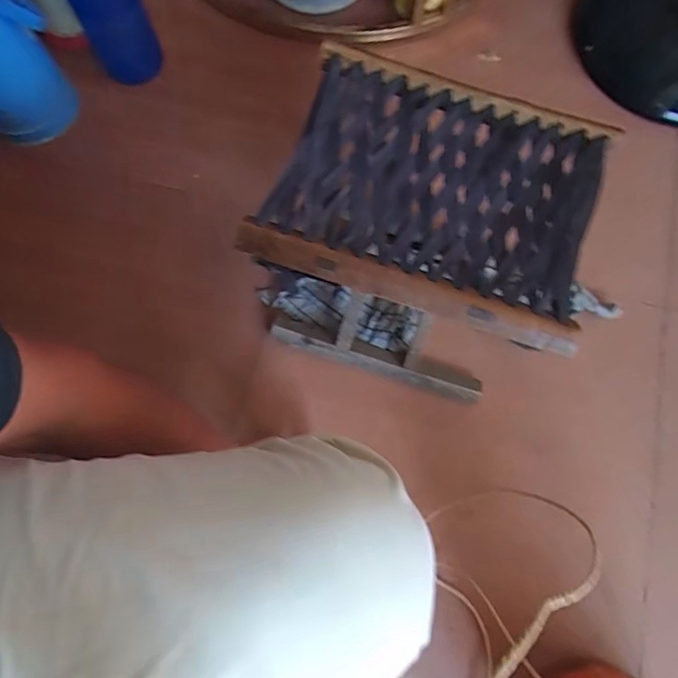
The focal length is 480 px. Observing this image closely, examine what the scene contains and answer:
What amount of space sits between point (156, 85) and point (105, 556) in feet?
2.717

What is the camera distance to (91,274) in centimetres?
75.7

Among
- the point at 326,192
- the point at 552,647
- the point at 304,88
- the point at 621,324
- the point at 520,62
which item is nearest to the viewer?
the point at 326,192

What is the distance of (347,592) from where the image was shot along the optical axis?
215 mm

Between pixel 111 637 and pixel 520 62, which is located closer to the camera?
pixel 111 637

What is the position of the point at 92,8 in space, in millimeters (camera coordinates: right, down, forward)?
(-361, -485, 698)

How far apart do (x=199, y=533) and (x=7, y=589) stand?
98 millimetres

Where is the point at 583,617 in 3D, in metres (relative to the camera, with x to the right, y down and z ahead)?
(0.325, 0.371, 0.633)

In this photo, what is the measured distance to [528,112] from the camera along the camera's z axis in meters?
0.487

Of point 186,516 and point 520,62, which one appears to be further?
point 520,62

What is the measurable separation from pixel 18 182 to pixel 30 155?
0.057 meters

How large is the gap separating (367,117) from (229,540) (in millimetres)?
415

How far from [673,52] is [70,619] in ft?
3.831

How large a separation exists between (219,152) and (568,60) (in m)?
0.665

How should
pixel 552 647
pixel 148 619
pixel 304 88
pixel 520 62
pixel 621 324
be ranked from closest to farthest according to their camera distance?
pixel 148 619 < pixel 552 647 < pixel 621 324 < pixel 304 88 < pixel 520 62

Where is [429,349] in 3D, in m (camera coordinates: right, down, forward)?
(0.133, 0.016, 0.700)

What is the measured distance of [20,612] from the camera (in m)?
0.222

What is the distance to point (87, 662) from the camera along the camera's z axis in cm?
21.5

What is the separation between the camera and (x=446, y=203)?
0.465 metres

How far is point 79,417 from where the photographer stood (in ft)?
1.060

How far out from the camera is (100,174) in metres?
0.789

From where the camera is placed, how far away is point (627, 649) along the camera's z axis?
0.620 metres

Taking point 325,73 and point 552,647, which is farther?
point 552,647
